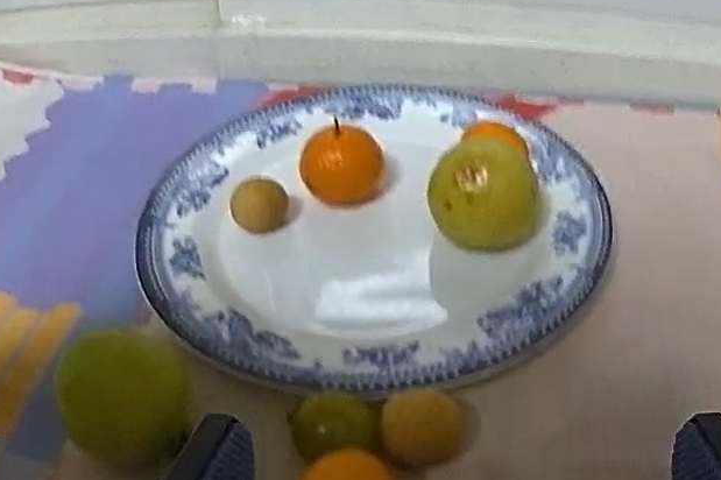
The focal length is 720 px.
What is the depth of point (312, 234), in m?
0.331
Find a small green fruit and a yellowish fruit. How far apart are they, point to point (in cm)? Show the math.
Small green fruit: at (334, 424), depth ≈ 22.7 cm
Yellowish fruit: at (422, 428), depth ≈ 23.1 cm
Difference across the image ≈ 2.9 cm
Depth difference = 23.1 − 22.7 = 0.4 cm
Distance = √(difference across the image² + depth difference²) = √(2.9² + 0.4²) = 2.9 cm
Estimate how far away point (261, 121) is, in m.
0.392
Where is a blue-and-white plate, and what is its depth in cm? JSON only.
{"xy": [268, 329], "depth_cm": 27.9}
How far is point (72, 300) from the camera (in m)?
0.296
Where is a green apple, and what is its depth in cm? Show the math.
Pixel: (483, 195)
Edges: (483, 136), (483, 249)
Apparent span = 249 − 136 = 113 px
Physical span ≈ 4.9 cm
Distance = focal length × physical span / apparent span = 720 × 4.9 / 113 = 31.2 cm
